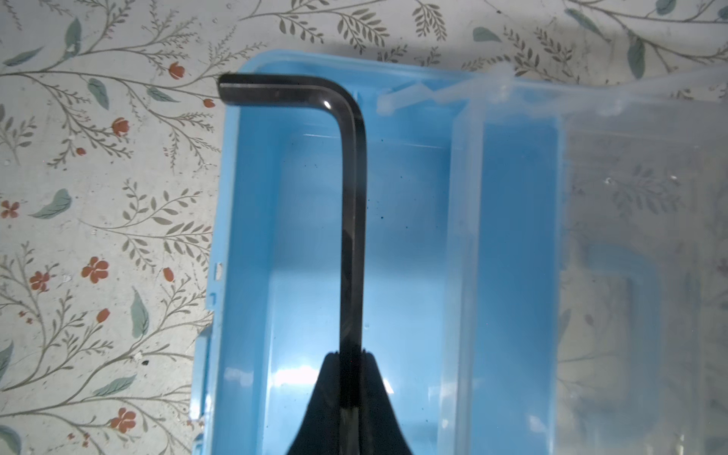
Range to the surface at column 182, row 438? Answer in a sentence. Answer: The camera is 172 mm from the surface at column 182, row 438.
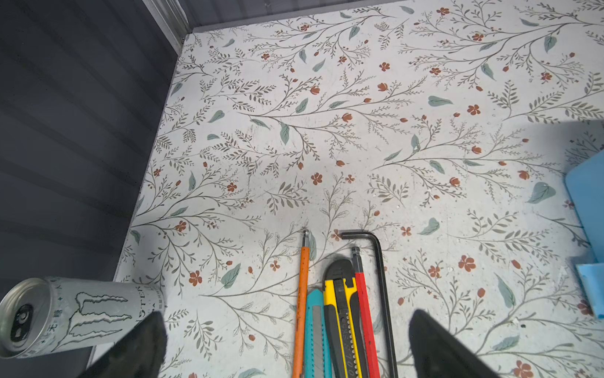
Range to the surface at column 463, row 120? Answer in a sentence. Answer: The camera is 356 mm from the surface at column 463, row 120.
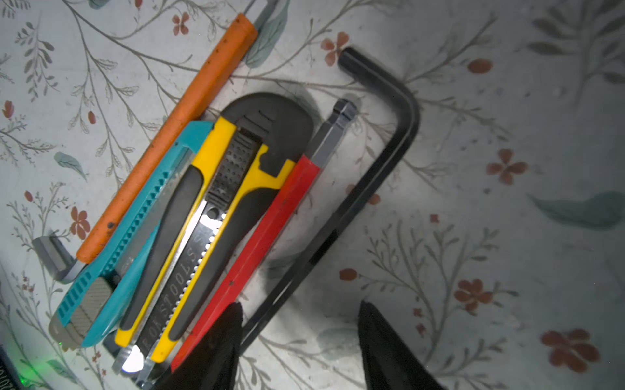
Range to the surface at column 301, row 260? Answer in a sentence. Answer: The camera is 102 mm from the surface at column 301, row 260.
